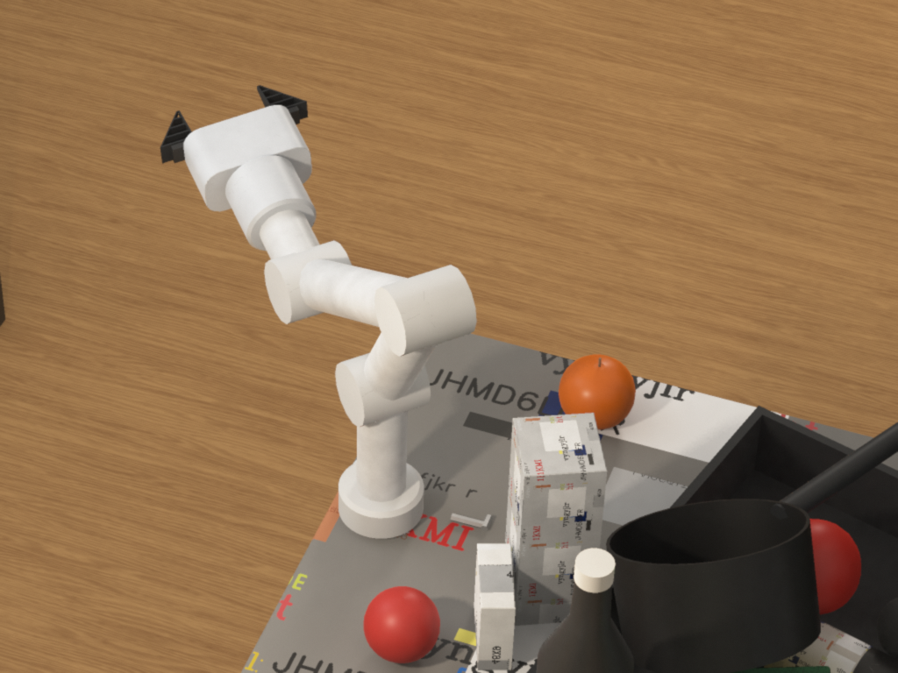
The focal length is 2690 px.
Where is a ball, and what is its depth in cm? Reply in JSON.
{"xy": [402, 625], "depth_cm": 229.5}
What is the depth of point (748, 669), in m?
2.25
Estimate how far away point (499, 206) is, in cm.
393.9
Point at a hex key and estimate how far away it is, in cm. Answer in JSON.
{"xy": [473, 521], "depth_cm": 245.8}
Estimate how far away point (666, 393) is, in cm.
259.9
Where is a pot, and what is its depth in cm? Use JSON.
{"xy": [730, 593], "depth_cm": 215.3}
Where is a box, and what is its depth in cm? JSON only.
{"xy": [494, 606], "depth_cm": 228.2}
